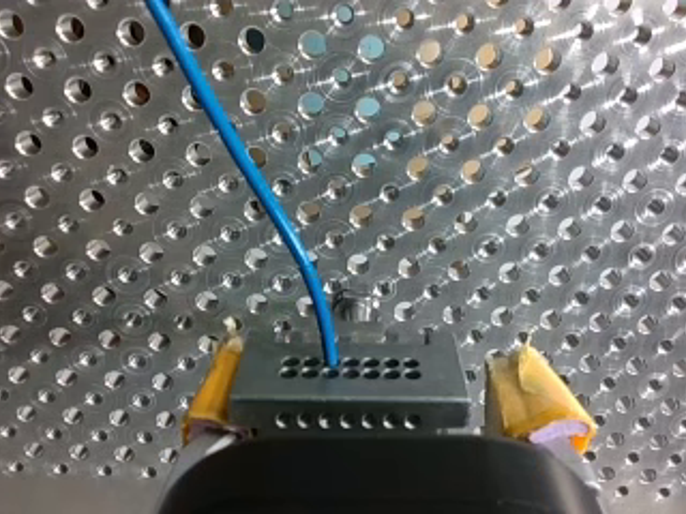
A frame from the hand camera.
Range to the perforated table at pixel (609, 161) in m? Roughly is fine. Reply in plain English.

The depth is 0.24 meters.

Tell me the distance from the viewpoint to point (46, 371). (in m) Roughly is fine. Reply in plain English.

About 0.28 meters.

Find the distance between point (43, 339) and the camera. (in m) Roughly is fine. Reply in plain English.

Maybe 0.27 meters.

In three-dimensional space, how far apart are point (650, 337) and point (46, 371) in m? Roughly is fine. Reply in plain English.

Just about 0.26 meters.

Now find how far point (35, 266) is from the perforated table at pixel (609, 161). (in m) Roughly is fine. Reply in plain English.

Close to 0.22 meters.

How much distance separates the camera from point (20, 335) in m? Roughly is fine. Reply in plain English.

0.27 meters, roughly.

How far is point (35, 266) from where the picture was taken in m? Roughly is fine. Reply in plain English.

0.26 meters.

which one closer to camera, point (571, 384) or point (457, 84)? Reply in plain English.

That would be point (457, 84).

